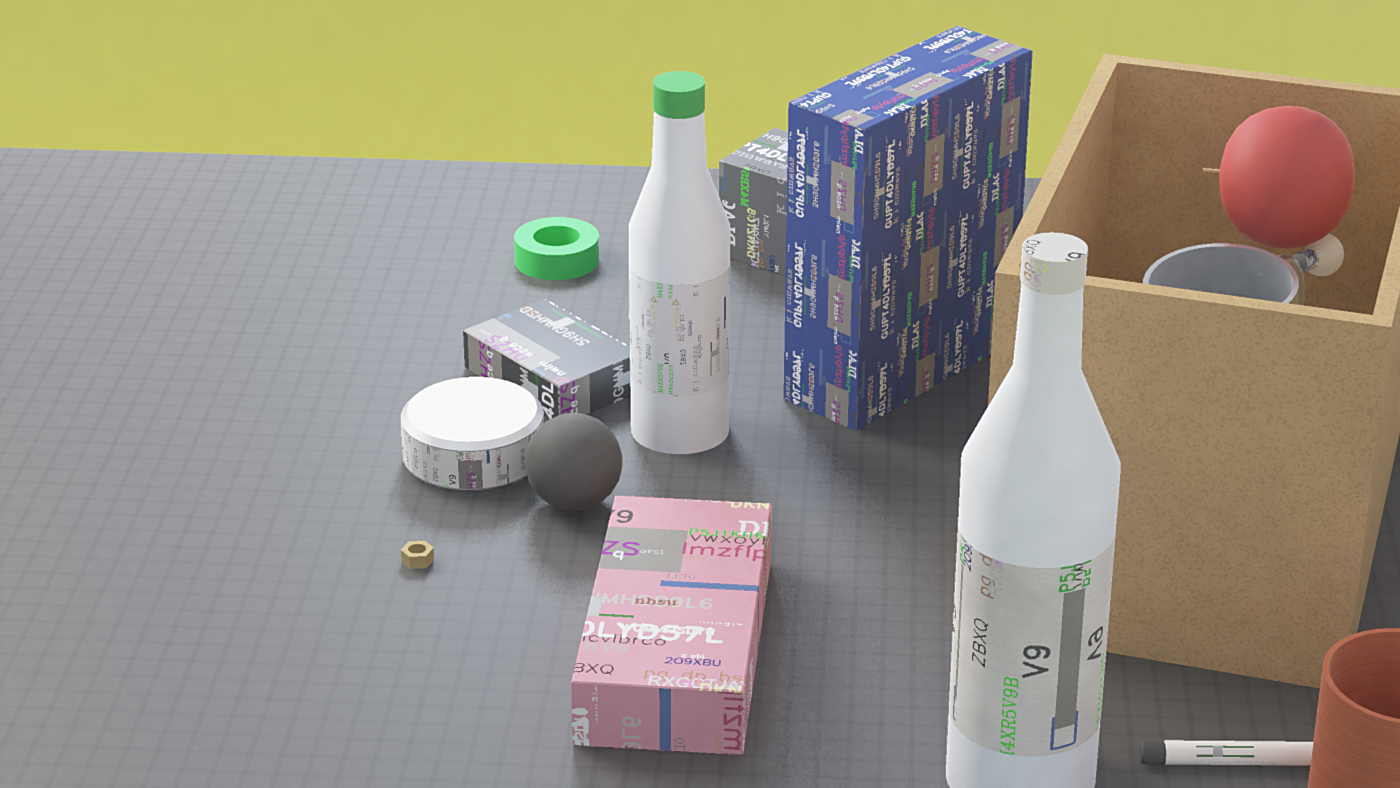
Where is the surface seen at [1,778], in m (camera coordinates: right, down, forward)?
(-0.356, 0.196, 1.523)

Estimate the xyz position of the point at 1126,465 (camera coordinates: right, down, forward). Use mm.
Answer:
(223, 37, 1565)

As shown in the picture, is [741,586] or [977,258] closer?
[741,586]

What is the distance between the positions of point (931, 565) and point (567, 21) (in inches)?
122.34

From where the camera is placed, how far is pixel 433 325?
1.95 metres

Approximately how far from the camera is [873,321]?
1804 mm

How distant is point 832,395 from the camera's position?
183.3 cm

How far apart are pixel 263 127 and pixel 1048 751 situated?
3048 millimetres

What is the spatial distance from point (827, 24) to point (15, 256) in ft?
9.15

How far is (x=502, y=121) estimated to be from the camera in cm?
437.7

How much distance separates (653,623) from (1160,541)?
27.1cm

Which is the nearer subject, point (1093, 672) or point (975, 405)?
point (1093, 672)

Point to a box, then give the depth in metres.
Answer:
[673,627], 1.571 metres

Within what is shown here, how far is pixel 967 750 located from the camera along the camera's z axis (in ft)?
4.89

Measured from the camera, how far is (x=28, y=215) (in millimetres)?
2093

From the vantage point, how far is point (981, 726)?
1475mm

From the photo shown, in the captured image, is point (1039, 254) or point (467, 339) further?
point (467, 339)

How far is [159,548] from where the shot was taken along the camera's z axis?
1.71m
